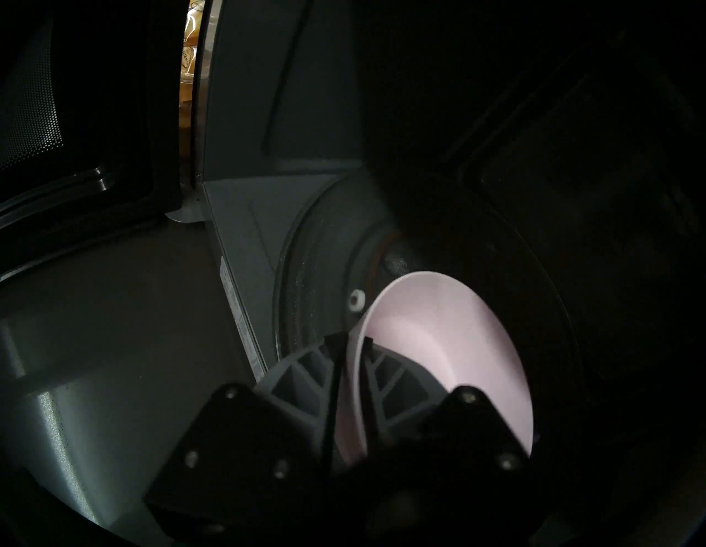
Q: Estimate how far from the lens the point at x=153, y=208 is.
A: 176 mm
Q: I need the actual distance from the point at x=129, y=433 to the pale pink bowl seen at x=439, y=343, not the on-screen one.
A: 200 mm
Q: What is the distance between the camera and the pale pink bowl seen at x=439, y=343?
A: 171 mm
